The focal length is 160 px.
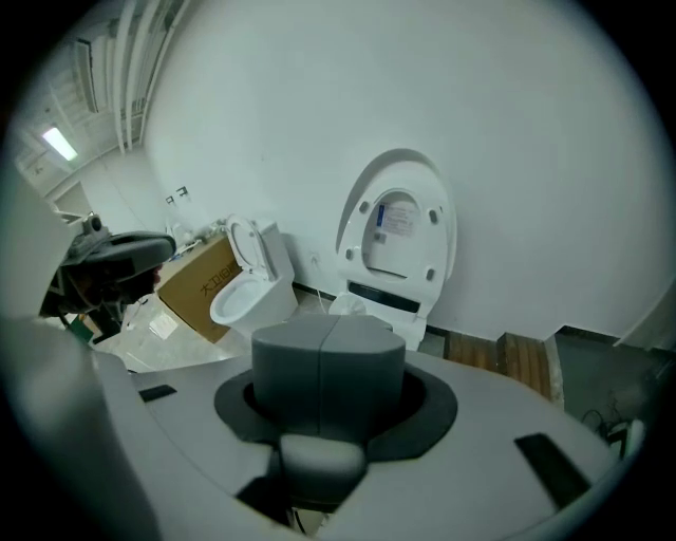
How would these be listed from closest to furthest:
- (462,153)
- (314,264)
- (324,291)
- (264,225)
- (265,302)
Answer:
(462,153)
(264,225)
(265,302)
(314,264)
(324,291)

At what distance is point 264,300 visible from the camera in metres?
0.905

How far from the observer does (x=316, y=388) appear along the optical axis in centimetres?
5.8

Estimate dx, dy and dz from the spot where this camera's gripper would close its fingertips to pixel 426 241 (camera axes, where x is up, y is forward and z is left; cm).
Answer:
(13.5, 36.5, -29.1)

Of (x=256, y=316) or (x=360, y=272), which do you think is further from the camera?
(x=256, y=316)

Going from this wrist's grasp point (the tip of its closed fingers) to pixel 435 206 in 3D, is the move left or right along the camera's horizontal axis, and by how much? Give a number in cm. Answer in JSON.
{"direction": "right", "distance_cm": 30.5}

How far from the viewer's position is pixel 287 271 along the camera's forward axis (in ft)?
3.402

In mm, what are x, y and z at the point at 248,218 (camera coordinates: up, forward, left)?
(373, 1104, 678)

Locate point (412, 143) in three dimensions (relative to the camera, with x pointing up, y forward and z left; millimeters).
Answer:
(410, 423, -248)

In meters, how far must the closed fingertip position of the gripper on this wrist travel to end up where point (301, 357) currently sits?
0.051

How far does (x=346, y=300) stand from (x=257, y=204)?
854mm

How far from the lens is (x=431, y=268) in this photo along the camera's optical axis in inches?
18.65

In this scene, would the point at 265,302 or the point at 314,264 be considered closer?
the point at 265,302

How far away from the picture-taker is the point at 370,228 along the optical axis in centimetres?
58.0

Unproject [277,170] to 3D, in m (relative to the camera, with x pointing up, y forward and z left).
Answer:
(0.508, 0.740, 0.317)

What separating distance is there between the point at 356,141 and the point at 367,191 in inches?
8.29

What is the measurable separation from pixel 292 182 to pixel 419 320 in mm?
884

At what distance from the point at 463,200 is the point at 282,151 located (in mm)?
806

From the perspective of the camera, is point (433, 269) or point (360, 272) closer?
point (433, 269)

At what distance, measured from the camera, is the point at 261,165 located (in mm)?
758

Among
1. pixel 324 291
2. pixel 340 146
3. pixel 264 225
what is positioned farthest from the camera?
pixel 324 291

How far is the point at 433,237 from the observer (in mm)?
455

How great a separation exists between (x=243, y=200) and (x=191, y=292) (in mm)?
732

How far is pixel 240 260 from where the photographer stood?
1022mm

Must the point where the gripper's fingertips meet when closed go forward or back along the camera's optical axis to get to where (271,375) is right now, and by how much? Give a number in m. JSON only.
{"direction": "back", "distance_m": 0.047}

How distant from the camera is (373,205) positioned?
20.43 inches

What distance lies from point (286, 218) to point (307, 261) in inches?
12.74
